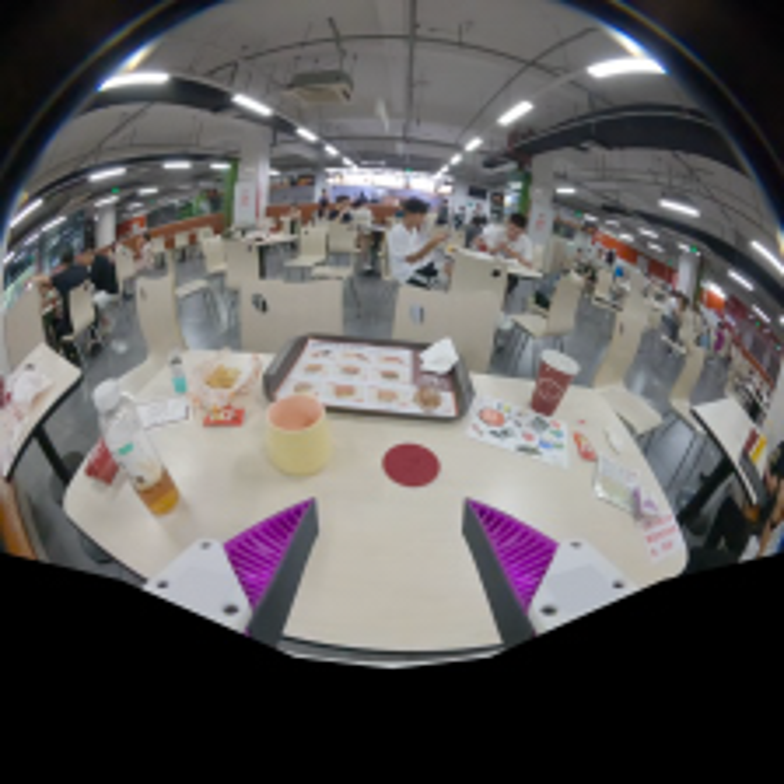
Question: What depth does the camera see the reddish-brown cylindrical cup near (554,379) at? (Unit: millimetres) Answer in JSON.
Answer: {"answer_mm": 559}

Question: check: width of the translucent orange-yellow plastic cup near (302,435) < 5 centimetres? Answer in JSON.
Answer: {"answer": false}

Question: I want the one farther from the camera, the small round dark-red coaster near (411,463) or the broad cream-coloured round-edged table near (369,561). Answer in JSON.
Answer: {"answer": "small round dark-red coaster"}

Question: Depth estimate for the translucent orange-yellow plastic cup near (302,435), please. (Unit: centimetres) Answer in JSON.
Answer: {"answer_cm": 39.3}

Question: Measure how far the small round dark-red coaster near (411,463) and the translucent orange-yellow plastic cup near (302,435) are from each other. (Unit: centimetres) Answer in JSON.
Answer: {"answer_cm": 17.9}

